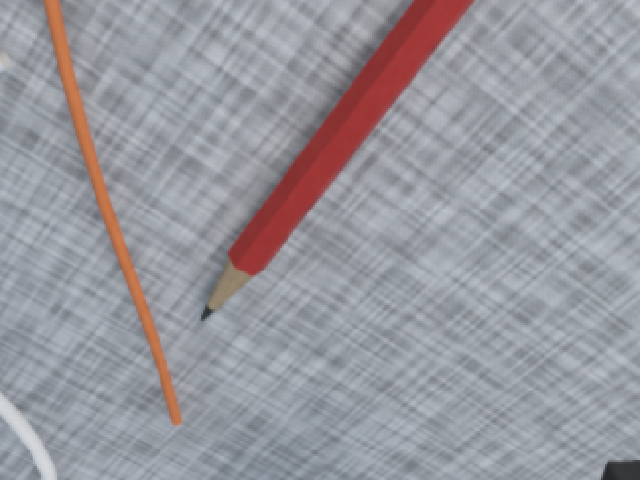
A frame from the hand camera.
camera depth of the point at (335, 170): 180 mm.
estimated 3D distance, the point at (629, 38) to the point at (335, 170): 68 mm.
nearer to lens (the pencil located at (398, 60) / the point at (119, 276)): The pencil located at (398, 60).
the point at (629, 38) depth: 174 mm.
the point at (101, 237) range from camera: 201 mm.
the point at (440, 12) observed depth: 160 mm.
